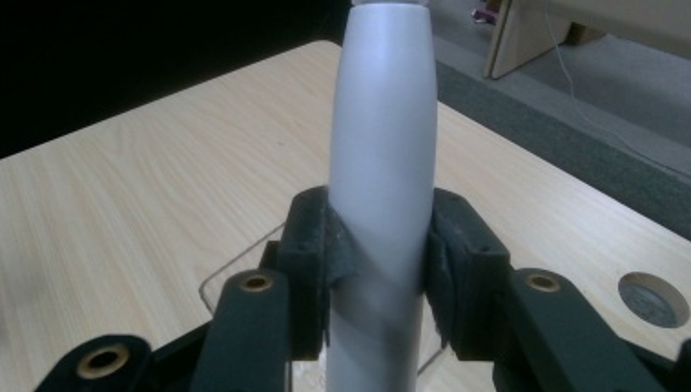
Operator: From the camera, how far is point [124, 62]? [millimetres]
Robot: 542 millimetres.
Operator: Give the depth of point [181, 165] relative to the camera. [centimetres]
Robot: 43.7 centimetres.
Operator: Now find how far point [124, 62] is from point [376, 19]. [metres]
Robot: 0.576 metres.
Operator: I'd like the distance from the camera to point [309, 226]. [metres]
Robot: 0.083 metres.
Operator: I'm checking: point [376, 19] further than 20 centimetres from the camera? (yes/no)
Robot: No.
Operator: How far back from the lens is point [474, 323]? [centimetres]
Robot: 7.7 centimetres.
